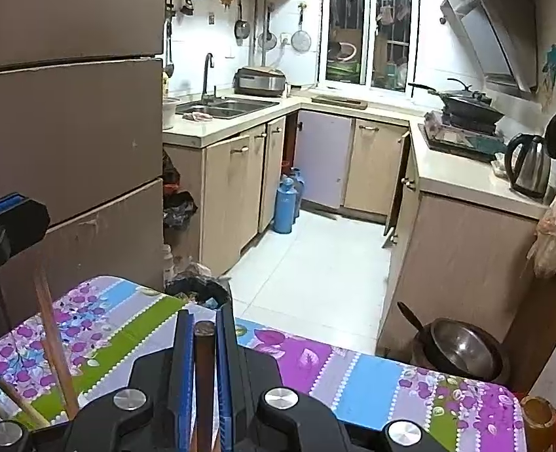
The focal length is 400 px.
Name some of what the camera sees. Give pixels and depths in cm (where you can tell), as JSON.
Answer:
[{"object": "fridge", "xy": [66, 63], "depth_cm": 68.2}, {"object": "metal pot", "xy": [459, 347], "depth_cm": 130.9}, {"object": "flowered tablecloth", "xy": [367, 390], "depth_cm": 51.7}, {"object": "dark brown chopstick", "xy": [203, 395]}]

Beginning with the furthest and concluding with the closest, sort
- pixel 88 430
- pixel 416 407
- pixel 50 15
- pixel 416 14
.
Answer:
pixel 416 14
pixel 50 15
pixel 416 407
pixel 88 430

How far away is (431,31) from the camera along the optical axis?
269.3 cm

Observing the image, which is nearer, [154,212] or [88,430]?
[88,430]

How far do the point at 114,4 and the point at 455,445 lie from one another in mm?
1028

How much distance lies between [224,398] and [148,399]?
0.017 m

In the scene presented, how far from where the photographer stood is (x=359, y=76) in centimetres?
309.0

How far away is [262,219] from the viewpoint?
2380mm

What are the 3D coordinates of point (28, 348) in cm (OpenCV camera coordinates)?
(-35.5, 18.6, 48.8)

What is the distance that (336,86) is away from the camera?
3.120 metres

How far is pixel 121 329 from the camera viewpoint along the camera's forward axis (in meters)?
0.573

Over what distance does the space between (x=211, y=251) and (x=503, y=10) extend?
5.771 feet

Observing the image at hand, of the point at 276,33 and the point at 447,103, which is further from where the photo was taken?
the point at 276,33

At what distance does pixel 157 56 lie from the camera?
0.949m

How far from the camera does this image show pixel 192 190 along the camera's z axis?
5.126 ft

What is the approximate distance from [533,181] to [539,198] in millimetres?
65

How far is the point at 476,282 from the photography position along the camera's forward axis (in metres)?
1.332

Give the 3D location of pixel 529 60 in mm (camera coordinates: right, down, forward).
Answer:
(1198, -722, 1480)
